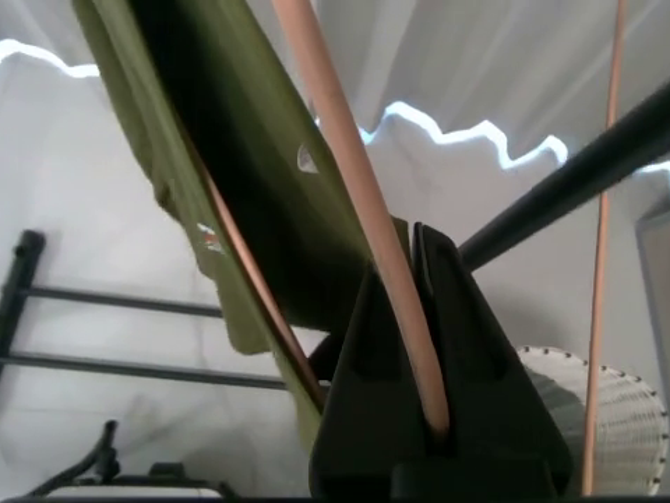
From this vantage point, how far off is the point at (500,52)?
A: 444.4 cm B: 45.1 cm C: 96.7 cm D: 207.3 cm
C
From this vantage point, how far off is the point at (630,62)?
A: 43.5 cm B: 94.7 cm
B
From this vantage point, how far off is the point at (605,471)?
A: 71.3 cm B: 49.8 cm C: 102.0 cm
A
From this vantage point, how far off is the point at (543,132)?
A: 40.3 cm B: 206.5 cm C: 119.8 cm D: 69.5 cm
C
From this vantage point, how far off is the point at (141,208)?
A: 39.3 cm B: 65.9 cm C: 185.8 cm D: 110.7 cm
D
